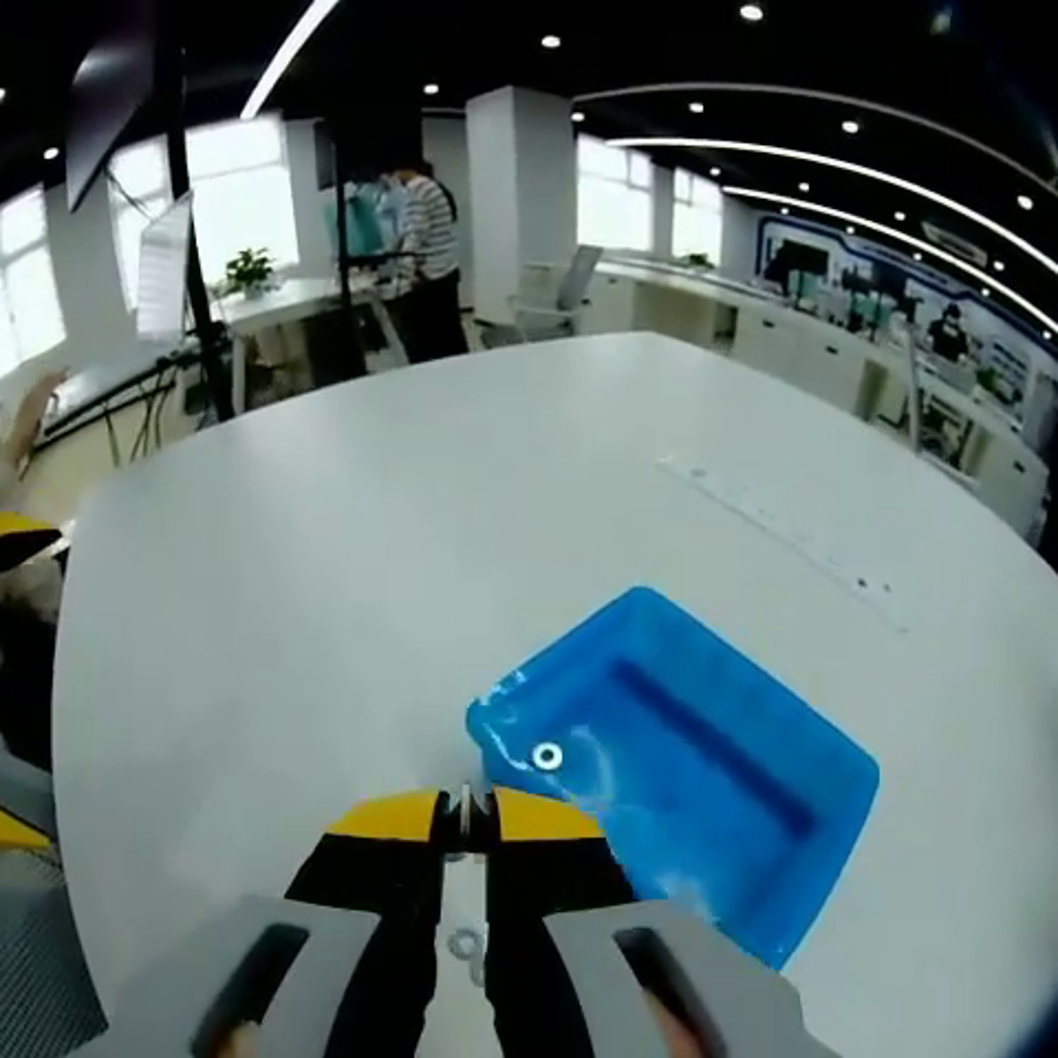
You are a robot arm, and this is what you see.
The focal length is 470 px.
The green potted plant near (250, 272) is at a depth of 87 inches.
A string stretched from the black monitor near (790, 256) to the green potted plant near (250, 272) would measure 201 inches.
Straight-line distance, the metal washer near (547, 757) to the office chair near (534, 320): 85 inches.
